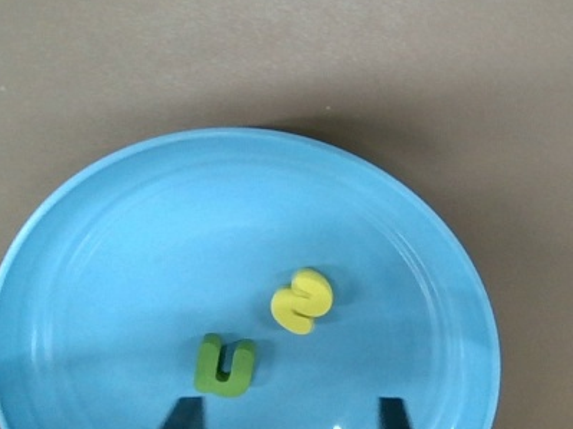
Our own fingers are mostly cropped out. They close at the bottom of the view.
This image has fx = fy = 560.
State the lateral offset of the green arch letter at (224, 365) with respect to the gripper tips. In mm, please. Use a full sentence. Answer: For the fingers to line up with the green arch letter at (224, 365), the hand should shift 31 mm to the left.
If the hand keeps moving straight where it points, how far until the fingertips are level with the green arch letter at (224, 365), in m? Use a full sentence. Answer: For the fingertips to be even with the green arch letter at (224, 365), the arm must advance 0.066 m.
